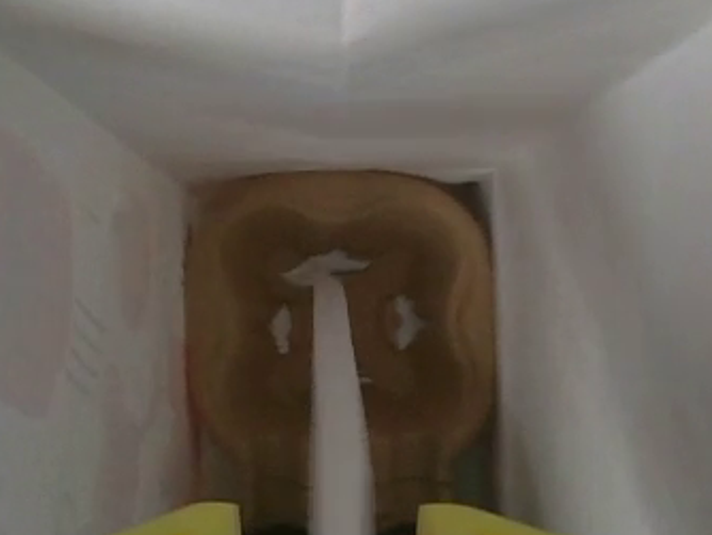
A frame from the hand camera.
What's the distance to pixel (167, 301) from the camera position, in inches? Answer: 10.1
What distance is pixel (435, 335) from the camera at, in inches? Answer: 12.1
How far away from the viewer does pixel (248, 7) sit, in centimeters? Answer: 10.1
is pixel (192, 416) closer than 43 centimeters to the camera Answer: yes
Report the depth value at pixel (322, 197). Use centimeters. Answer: 29.2
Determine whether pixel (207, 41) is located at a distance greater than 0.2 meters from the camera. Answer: no
